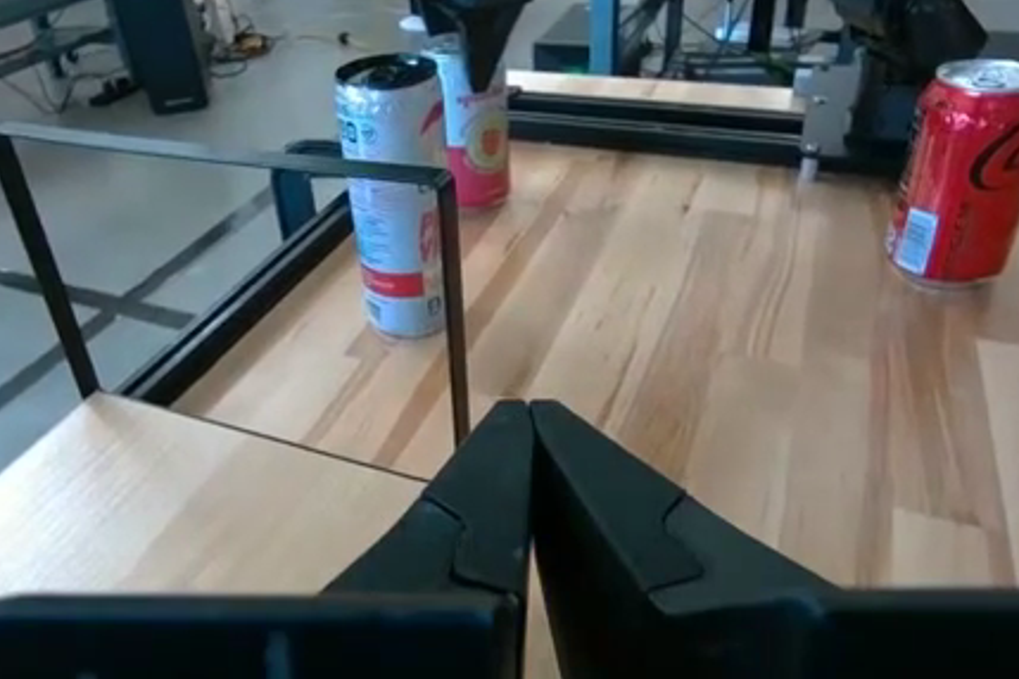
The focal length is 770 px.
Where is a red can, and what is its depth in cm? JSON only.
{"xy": [986, 108], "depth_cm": 40.3}
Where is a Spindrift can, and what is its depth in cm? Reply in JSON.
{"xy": [390, 84], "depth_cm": 39.0}
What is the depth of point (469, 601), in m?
0.035
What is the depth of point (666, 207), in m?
0.578
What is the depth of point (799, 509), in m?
0.340
